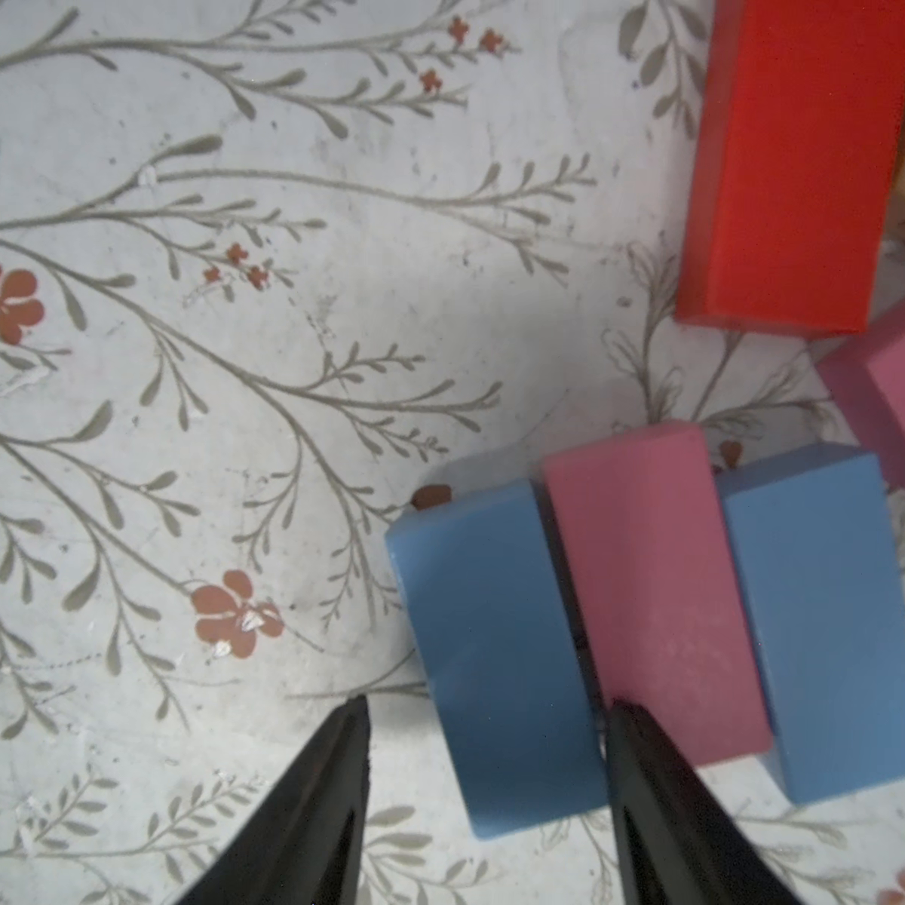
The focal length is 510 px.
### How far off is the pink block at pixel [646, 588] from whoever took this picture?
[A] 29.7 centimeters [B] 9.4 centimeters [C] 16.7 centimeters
B

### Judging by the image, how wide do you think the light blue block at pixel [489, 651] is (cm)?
3.0 centimeters.

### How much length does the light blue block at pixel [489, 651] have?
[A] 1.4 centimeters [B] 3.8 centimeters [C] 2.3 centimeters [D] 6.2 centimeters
D

